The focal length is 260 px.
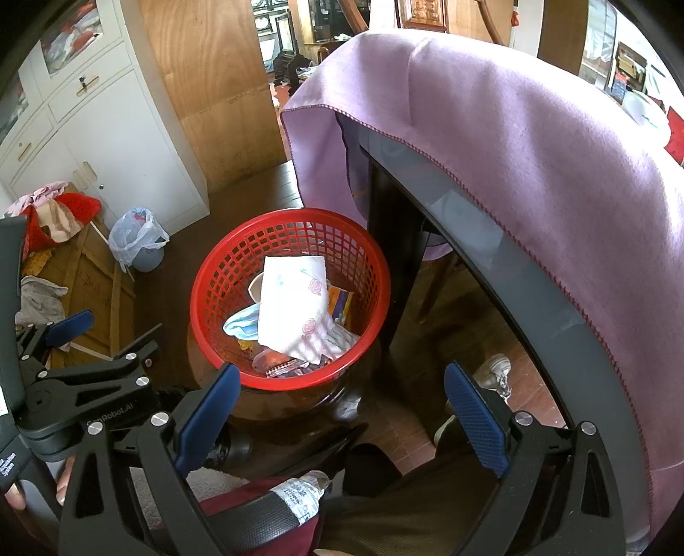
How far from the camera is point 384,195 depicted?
0.956 ft

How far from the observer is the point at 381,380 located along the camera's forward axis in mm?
710

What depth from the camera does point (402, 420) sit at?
649 mm

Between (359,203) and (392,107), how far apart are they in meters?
0.198

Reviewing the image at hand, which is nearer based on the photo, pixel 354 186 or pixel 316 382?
pixel 316 382

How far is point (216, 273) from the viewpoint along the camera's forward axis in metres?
0.286

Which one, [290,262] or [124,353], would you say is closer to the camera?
[124,353]

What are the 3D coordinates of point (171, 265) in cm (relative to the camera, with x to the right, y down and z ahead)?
(-78.4, -11.6, 100.9)

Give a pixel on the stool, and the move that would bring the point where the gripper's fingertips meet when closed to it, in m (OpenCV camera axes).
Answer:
[273,410], offset (-0.108, 0.146, 0.233)

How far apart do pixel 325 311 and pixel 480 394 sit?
0.213 meters

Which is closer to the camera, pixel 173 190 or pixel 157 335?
pixel 157 335

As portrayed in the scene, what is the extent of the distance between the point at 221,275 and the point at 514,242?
0.290m

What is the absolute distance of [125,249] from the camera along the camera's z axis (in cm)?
77.3

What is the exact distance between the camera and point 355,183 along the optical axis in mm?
308

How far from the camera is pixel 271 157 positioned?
1428 mm

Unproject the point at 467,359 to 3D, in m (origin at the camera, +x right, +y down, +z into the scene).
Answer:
(0.371, 0.206, 0.713)

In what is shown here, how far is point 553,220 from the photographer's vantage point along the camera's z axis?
0.266 ft

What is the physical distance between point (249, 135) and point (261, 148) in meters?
0.120
